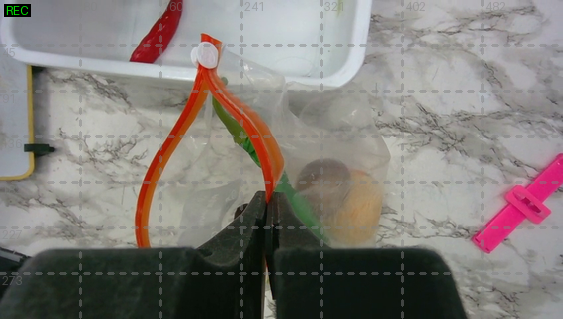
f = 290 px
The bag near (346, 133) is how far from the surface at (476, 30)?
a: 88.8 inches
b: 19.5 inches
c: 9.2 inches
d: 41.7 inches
c: 9.2 inches
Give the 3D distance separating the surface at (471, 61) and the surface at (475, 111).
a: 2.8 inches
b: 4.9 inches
a: 2.8 inches
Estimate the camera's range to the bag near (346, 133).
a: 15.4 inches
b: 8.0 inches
a: 15.4 inches
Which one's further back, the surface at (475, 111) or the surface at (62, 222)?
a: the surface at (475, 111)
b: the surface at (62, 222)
b: the surface at (62, 222)
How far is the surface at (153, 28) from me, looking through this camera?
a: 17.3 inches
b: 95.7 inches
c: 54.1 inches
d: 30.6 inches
a: 17.3 inches
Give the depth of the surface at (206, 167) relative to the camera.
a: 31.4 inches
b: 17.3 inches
b: 17.3 inches
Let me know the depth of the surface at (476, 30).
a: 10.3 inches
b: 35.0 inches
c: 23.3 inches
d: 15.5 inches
d: 15.5 inches
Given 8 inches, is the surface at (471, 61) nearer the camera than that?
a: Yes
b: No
b: No
